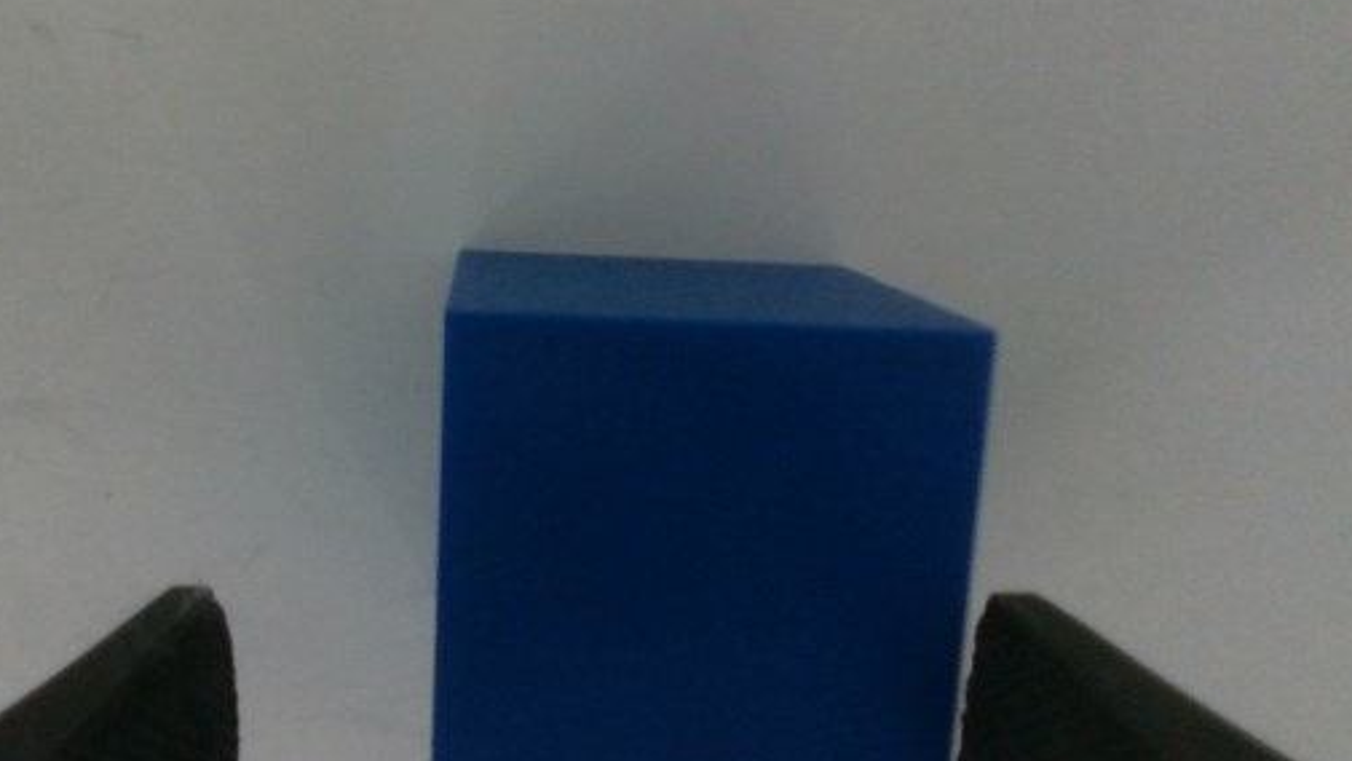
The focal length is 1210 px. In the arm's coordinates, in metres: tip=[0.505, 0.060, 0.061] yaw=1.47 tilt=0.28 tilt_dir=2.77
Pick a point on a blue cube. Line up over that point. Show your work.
Blue cube: at (713, 539)
Where the gripper would land: (595, 686)
Error right in the image ≈ 0.011 m
Error up in the image ≈ 0.015 m
Image right, in the arm's axes = (cos(yaw), sin(yaw)) = (cos(1.47), sin(1.47)) = (0.101, 0.995)
Image up, in the arm's axes = (-sin(yaw), cos(yaw)) = (-0.995, 0.101)
Move = error right × image right + error up × image up = 0.011 × (0.101, 0.995) + 0.015 × (-0.995, 0.101) = (-0.014, 0.012) m
Goal = tip + move = (0.505, 0.060) + (-0.014, 0.012) = (0.491, 0.072) m
Distance to move = √((-0.014)² + 0.012²) = 0.018 m
Lined up already (within 0.02 m)? 0.018 < 0.02, so yes
